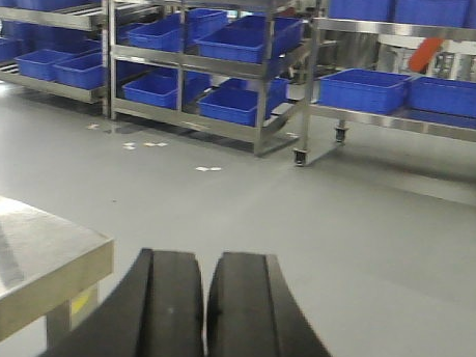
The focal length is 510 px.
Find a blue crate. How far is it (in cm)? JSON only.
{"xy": [430, 93], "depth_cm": 286.7}
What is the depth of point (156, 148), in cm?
321.4
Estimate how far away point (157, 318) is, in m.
0.10
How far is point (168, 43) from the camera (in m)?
3.42
